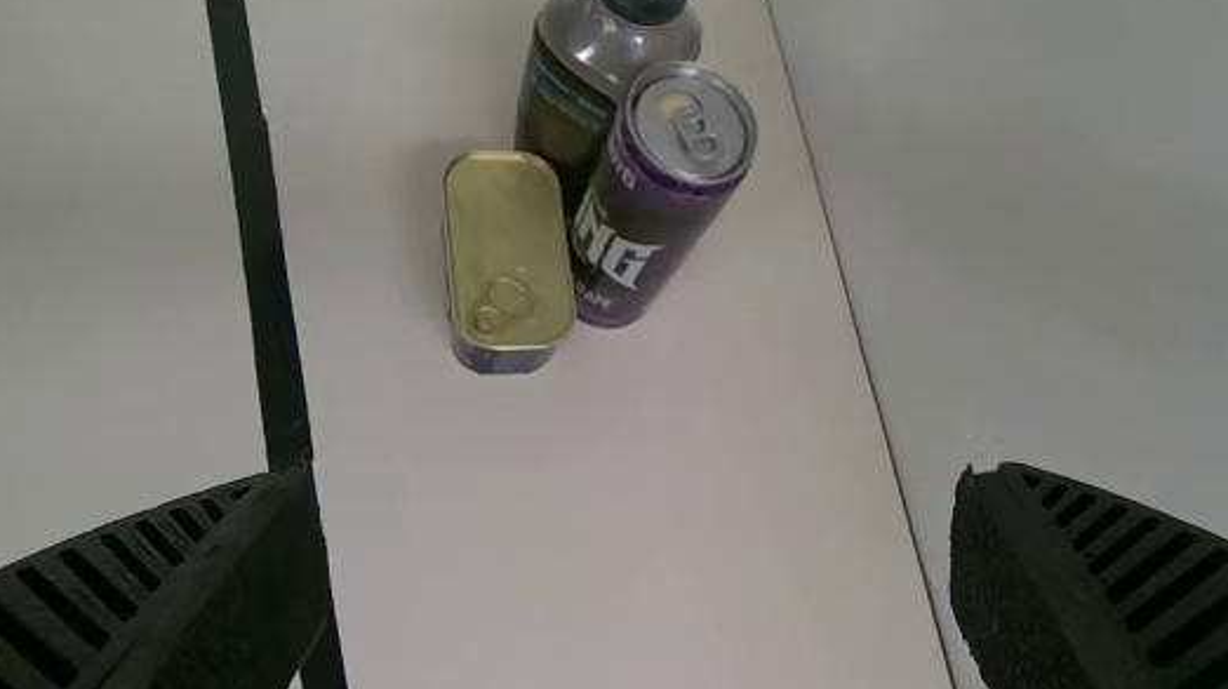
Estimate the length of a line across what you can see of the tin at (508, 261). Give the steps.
Actual size ≈ 5.7 cm
Endpoints: (446, 266), (568, 257)
Size in the image = √((568 − 446)² + (266 − 257)²) = 122 px
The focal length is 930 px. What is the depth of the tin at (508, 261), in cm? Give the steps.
Depth = focal length × actual size / size in the image = 930 × 5.7 / 122 = 43.5 cm
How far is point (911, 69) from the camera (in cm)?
47.4
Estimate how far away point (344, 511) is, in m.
0.424
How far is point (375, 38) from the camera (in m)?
0.492
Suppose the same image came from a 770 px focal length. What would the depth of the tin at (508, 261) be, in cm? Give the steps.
Depth = focal length × actual size / size in the image = 770 × 5.7 / 122 = 36.0 cm
